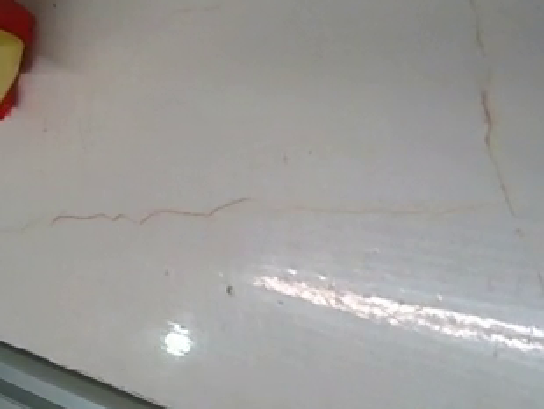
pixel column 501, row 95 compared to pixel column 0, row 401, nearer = pixel column 501, row 95
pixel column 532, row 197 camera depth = 177 millimetres
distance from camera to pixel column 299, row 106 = 205 millimetres
